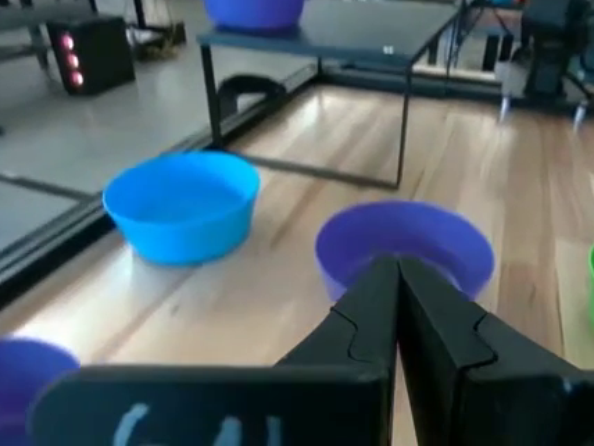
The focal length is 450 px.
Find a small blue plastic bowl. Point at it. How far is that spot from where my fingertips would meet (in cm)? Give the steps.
Where the fingertips would meet: pixel (402, 281), depth ≈ 11.0 cm
Small blue plastic bowl: pixel (181, 200), depth ≈ 39.8 cm
Ahead = object depth − fingertip depth = 39.8 − 11.0 = 28.8 cm
Right of the fingertips ≈ -16.9 cm
Down from the fingertips ≈ -2.0 cm
Straight-line distance = √(ahead² + right² + down²) = √(28.8² + (-16.9)² + (-2.0)²) = 33.5 cm
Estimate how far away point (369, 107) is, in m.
0.636
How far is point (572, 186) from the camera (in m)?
0.464
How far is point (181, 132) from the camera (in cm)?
233.7
